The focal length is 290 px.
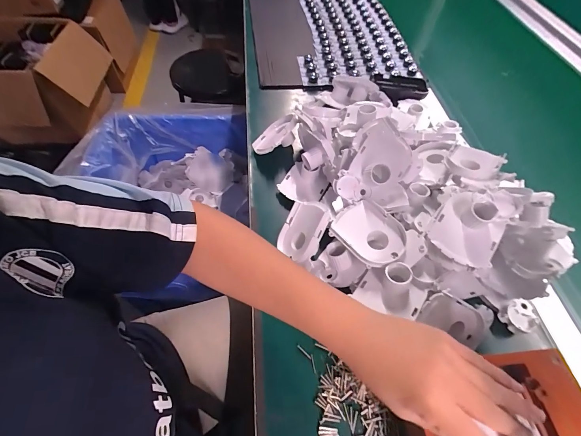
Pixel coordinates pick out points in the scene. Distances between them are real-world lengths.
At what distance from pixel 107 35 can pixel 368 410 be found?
5.519 ft

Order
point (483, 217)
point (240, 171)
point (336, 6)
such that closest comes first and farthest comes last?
point (483, 217) < point (336, 6) < point (240, 171)

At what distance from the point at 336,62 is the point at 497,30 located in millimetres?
1170

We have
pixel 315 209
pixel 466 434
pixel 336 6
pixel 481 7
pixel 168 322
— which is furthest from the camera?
pixel 481 7

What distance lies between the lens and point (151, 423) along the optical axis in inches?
9.35

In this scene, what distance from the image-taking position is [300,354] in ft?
1.047

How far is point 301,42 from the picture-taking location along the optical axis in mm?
776

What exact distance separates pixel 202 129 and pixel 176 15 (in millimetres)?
1465

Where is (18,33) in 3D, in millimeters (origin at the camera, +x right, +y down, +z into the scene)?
(-1074, -729, 1140)

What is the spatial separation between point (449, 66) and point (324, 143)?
4.651 feet

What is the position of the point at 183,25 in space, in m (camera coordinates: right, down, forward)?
(-0.657, -1.186, 1.778)

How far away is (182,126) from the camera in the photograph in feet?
2.536

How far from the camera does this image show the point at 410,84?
0.558 meters

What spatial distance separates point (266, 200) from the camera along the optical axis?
0.438 m

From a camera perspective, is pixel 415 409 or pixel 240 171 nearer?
pixel 415 409

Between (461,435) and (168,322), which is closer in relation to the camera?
(461,435)

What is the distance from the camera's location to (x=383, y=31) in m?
0.661

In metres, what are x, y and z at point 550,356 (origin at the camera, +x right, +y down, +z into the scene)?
(0.238, 0.127, 0.264)

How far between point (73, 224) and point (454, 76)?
68.42 inches

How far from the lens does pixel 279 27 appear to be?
27.27 inches

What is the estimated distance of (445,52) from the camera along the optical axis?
4.435 feet

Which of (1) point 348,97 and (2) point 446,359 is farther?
(1) point 348,97

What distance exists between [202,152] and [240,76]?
43.9 centimetres
